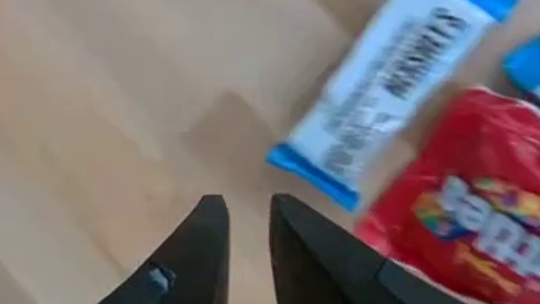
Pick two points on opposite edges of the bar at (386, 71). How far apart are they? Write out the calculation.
Physical size ~ 2.9 cm
Endpoints: (353, 45), (425, 102)
Size in pixels = sqrt((425 - 353)**2 + (102 - 45)**2) = 92 px
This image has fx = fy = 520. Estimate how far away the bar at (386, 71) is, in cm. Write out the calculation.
Depth = focal length * physical size / size in pixels = 520 * 2.9 / 92 = 16.4 cm
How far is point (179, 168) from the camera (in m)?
0.20
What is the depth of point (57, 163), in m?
0.22
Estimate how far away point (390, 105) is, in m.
0.17
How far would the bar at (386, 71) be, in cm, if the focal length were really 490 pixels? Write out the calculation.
Depth = focal length * physical size / size in pixels = 490 * 2.9 / 92 = 15.4 cm
